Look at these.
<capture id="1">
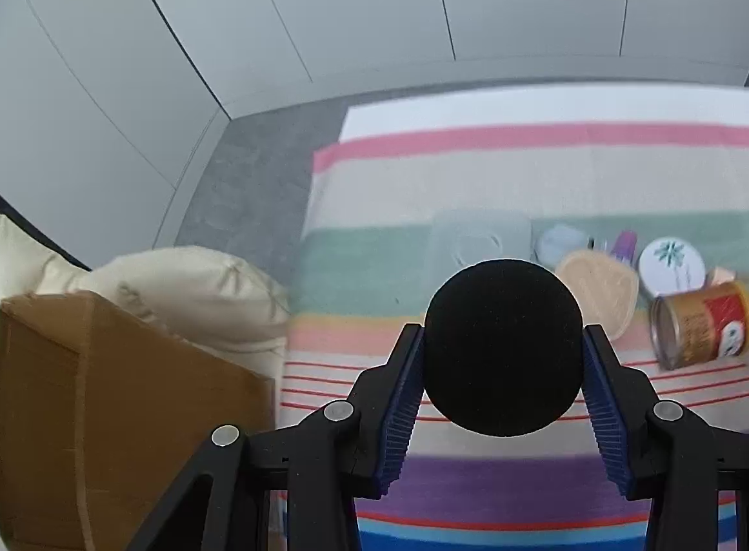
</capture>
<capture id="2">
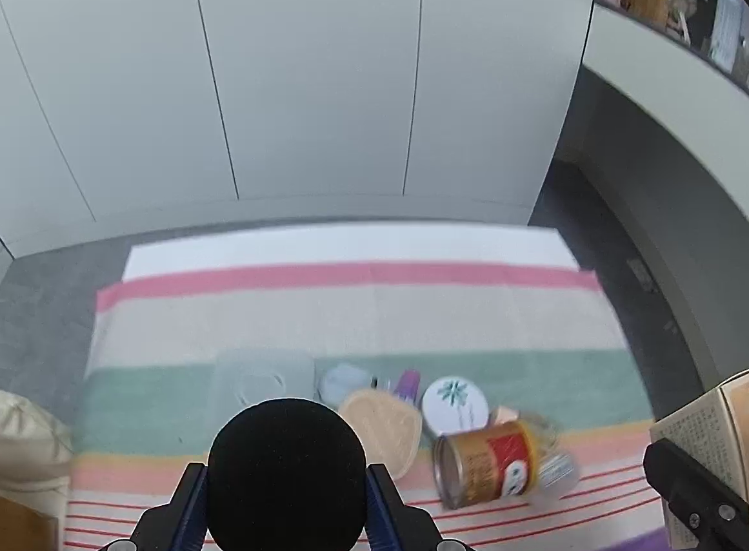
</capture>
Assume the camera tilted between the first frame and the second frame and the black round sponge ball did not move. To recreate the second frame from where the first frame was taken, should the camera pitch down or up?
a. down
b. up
b

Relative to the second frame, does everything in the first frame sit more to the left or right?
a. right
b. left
a

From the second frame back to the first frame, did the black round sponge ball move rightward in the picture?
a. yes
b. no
a

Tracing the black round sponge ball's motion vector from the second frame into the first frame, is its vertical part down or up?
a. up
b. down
a

